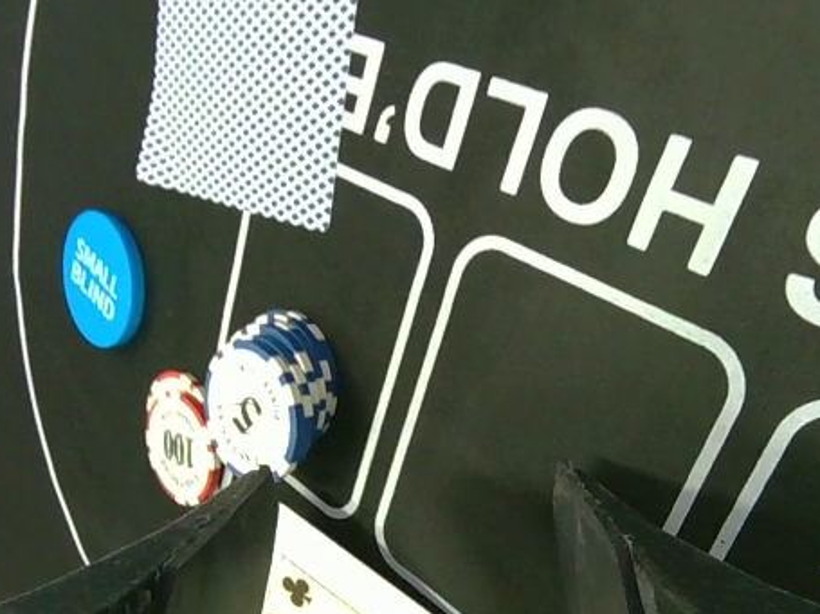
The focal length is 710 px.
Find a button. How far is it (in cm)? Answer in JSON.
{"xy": [101, 279], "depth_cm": 25.7}
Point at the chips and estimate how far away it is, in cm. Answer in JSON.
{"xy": [273, 389], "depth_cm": 18.3}
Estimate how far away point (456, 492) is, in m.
0.18
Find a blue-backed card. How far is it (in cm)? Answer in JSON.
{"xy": [249, 98], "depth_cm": 20.2}
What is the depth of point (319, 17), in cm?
18.2
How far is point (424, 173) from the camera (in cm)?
16.8
